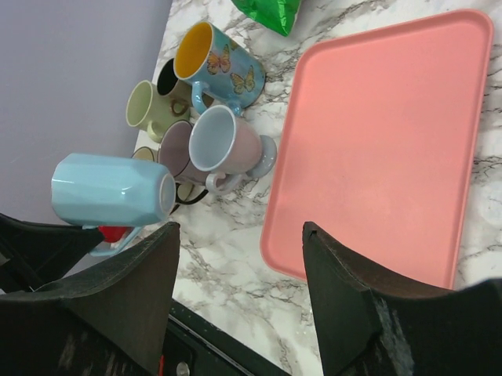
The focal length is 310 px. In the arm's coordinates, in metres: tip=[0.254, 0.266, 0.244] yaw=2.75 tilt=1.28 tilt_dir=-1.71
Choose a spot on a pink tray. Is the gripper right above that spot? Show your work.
Pink tray: at (379, 140)
Where the gripper would land: (390, 260)
Gap right in the picture ≈ 0.009 m (measured parallel to the ground, though from here the point appears left of the landing spot)
Gap up in the picture ≈ 0.130 m
Picture right, in the arm's axes = (cos(yaw), sin(yaw)) = (cos(2.75), sin(2.75)) = (-0.924, 0.382)
Picture up, in the arm's axes = (-sin(yaw), cos(yaw)) = (-0.382, -0.924)
Move = gap right * picture right + gap up * picture up = 0.009 * (-0.924, 0.382) + 0.130 * (-0.382, -0.924) = (-0.058, -0.117) m
Target = tip + move = (0.254, 0.266) + (-0.058, -0.117) = (0.196, 0.149) m
Length of the move = sqrt((-0.058)^2 + (-0.117)^2) = 0.131 m
Lined up (within 0.02 m)? 0.131 >= 0.02, so no
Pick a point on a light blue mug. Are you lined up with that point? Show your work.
Light blue mug: at (96, 189)
Where the gripper would land: (390, 260)
Gap right in the picture ≈ -0.210 m
Gap up in the picture ≈ 0.072 m
Picture right, in the arm's axes = (cos(yaw), sin(yaw)) = (cos(2.75), sin(2.75)) = (-0.924, 0.382)
Picture up, in the arm's axes = (-sin(yaw), cos(yaw)) = (-0.382, -0.924)
Move = gap right * picture right + gap up * picture up = -0.210 * (-0.924, 0.382) + 0.072 * (-0.382, -0.924) = (0.167, -0.147) m
Target = tip + move = (0.254, 0.266) + (0.167, -0.147) = (0.421, 0.119) m
Length of the move = sqrt(0.167^2 + (-0.147)^2) = 0.222 m
Lined up (within 0.02 m)? 0.222 >= 0.02, so no
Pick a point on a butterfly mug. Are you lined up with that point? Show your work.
Butterfly mug: at (218, 68)
Where the gripper would land: (390, 260)
Gap right in the picture ≈ -0.151 m
Gap up in the picture ≈ 0.255 m
Picture right, in the arm's axes = (cos(yaw), sin(yaw)) = (cos(2.75), sin(2.75)) = (-0.924, 0.382)
Picture up, in the arm's axes = (-sin(yaw), cos(yaw)) = (-0.382, -0.924)
Move = gap right * picture right + gap up * picture up = -0.151 * (-0.924, 0.382) + 0.255 * (-0.382, -0.924) = (0.042, -0.293) m
Target = tip + move = (0.254, 0.266) + (0.042, -0.293) = (0.296, -0.027) m
Length of the move = sqrt(0.042^2 + (-0.293)^2) = 0.296 m
Lined up (within 0.02 m)? 0.296 >= 0.02, so no
